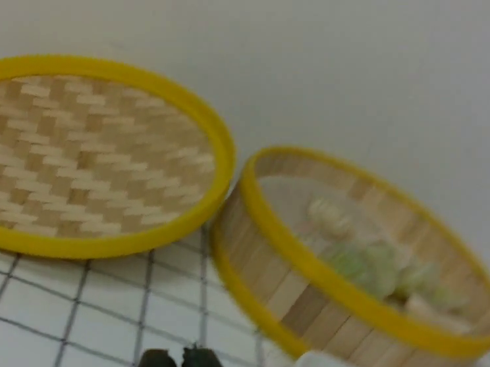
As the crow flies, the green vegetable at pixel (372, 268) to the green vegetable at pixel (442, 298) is 3.6 inches.
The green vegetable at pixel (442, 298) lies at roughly 21.2 inches from the camera.
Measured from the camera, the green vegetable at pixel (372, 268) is 19.6 inches away.
